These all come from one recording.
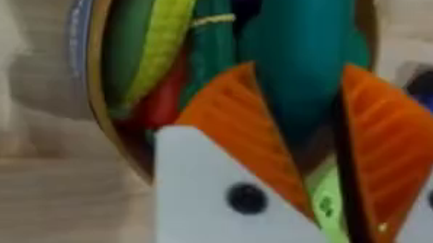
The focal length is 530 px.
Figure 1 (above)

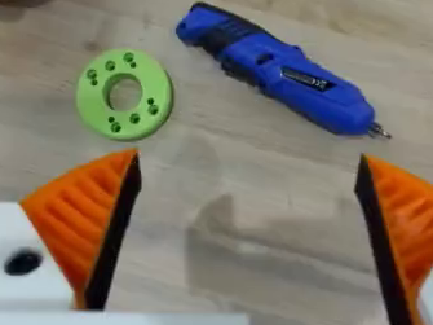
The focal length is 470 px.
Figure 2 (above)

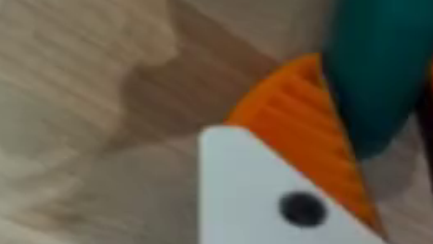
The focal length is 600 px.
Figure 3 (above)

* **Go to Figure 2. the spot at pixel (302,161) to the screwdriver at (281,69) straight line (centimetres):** 8.0
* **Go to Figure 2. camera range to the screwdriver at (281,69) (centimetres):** 36.3
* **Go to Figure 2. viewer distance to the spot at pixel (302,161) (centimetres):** 39.2
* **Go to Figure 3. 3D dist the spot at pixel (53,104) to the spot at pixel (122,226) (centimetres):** 3.6
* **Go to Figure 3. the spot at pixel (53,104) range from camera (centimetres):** 13.6
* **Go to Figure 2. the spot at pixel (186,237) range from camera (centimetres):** 38.8
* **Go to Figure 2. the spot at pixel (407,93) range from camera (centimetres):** 39.5
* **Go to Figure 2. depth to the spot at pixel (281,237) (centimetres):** 38.5
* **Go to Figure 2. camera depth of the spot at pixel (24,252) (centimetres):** 13.5
